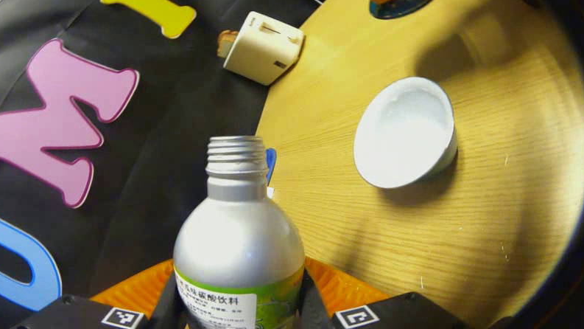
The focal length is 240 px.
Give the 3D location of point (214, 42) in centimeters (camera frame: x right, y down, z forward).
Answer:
(-18.3, -35.6, 50.3)

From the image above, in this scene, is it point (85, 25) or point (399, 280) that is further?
point (85, 25)

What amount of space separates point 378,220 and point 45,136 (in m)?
0.53

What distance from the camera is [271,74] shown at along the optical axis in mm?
525

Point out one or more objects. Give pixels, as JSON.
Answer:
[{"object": "table", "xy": [504, 213]}, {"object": "open teacup", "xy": [406, 132]}, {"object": "uncapped water bottle", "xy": [240, 264]}]

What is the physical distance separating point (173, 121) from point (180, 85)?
3.79 inches

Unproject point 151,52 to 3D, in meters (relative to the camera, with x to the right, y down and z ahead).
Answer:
(-0.300, -0.287, 0.397)

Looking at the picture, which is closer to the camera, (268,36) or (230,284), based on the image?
(230,284)

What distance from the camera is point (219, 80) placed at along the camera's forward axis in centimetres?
50.7

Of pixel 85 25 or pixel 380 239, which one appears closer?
pixel 380 239

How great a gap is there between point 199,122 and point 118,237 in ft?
1.07

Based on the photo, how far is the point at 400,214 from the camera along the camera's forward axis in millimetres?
168

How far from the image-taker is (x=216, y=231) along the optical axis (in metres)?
0.07

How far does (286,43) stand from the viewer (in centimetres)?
43.4

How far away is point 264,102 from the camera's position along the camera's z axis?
1.897 ft

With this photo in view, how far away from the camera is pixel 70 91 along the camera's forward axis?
0.912 feet

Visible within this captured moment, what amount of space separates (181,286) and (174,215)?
1.286 ft

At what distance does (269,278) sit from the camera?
0.240 feet
